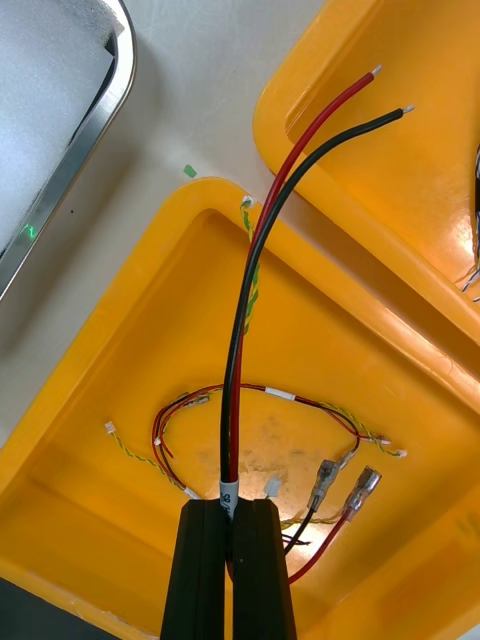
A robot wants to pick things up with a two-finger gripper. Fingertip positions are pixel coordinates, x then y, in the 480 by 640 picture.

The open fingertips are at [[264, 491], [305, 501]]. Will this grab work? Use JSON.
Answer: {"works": false, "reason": "misses"}

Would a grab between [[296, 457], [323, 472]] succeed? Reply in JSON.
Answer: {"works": false, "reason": "finger_hits_object"}

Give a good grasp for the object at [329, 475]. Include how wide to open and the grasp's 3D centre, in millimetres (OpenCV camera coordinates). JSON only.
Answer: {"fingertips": [[300, 475], [341, 489]], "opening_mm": 36, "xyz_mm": [71, 129, 313]}

